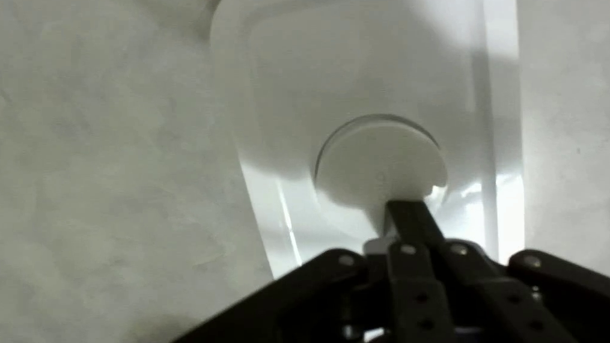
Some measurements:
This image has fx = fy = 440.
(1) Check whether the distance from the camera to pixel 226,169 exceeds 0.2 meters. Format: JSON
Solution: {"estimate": true}
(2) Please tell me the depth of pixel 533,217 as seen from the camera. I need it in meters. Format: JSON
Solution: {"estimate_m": 0.339}
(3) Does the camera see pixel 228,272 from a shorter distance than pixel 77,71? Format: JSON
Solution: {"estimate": false}
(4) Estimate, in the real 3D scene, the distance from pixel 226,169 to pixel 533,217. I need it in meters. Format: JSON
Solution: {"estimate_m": 0.249}
